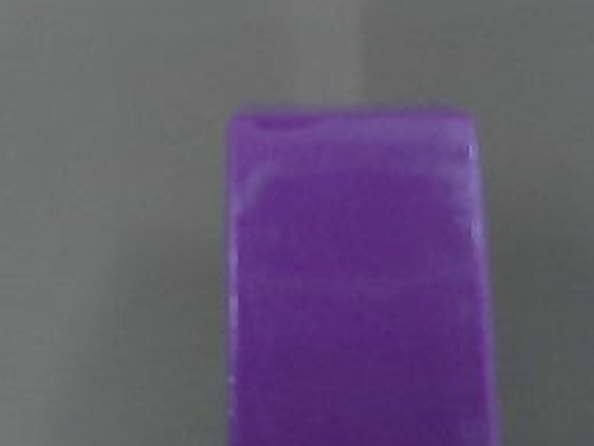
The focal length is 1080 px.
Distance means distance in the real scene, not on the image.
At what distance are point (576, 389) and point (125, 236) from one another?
81 mm

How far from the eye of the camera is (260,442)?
131 mm

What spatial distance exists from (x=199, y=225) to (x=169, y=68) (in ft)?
0.087

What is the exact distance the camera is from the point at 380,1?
0.575 ft

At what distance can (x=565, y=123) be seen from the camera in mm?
180

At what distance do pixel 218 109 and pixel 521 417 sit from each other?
73 millimetres

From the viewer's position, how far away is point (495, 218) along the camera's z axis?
182mm

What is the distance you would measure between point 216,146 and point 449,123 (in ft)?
0.182

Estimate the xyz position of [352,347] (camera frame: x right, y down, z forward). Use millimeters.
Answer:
(7, 15, 131)

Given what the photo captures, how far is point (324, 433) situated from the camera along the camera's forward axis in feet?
0.429

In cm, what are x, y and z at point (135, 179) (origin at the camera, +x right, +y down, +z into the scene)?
(-2.7, -0.7, 17.8)

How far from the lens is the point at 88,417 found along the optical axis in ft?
0.600

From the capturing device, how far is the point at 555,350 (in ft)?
0.611

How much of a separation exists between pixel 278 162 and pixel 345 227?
11mm

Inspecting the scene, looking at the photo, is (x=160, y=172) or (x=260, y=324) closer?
(x=260, y=324)

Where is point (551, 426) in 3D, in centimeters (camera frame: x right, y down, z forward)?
(4.3, 3.4, 18.9)

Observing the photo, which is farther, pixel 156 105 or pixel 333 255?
pixel 156 105

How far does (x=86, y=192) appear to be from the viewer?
177 millimetres

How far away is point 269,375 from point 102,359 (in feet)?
0.193

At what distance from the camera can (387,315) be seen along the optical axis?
0.131 meters
